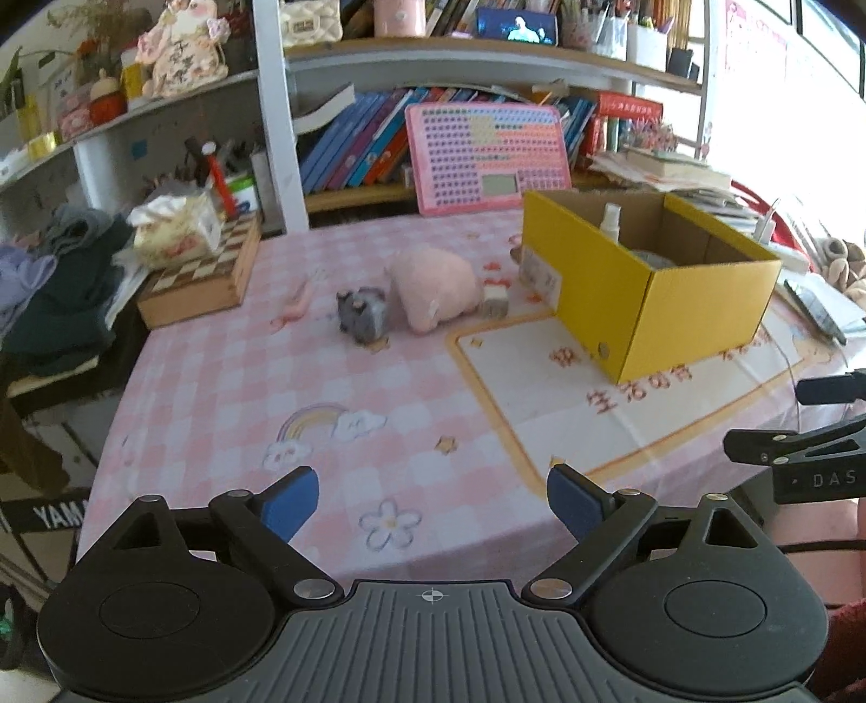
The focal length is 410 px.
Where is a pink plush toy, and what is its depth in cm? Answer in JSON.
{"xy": [437, 286], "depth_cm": 37.2}
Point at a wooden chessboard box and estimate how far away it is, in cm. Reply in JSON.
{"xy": [211, 284], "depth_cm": 44.1}
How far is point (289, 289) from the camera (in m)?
0.495
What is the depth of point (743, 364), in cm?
36.2
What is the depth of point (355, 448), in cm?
30.3
